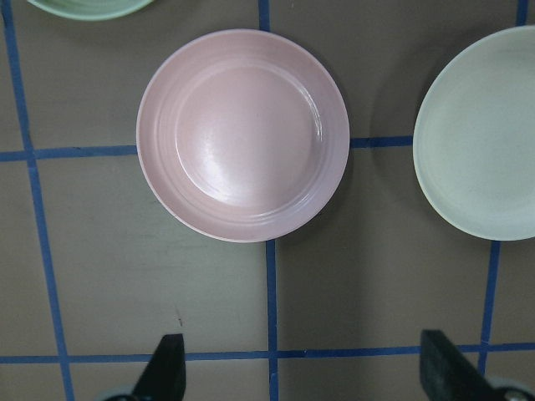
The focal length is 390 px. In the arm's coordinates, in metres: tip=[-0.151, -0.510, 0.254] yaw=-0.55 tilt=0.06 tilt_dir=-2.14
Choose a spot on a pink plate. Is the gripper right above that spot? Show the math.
Pink plate: at (242, 133)
Going straight down, the gripper lands at: (283, 217)
Error right in the picture ≈ -0.040 m
Error up in the picture ≈ 0.086 m
Picture right, in the arm's axes = (cos(yaw), sin(yaw)) = (cos(-0.55), sin(-0.55)) = (0.853, -0.523)
Picture up, in the arm's axes = (-sin(yaw), cos(yaw)) = (0.523, 0.853)
Move = error right * picture right + error up * picture up = -0.040 * (0.853, -0.523) + 0.086 * (0.523, 0.853) = (0.011, 0.094) m
Goal = tip + move = (-0.151, -0.510) + (0.011, 0.094) = (-0.140, -0.416) m
Length of the move = sqrt(0.011^2 + 0.094^2) = 0.095 m
Lined up (within 0.02 m)? 0.095 >= 0.02, so no
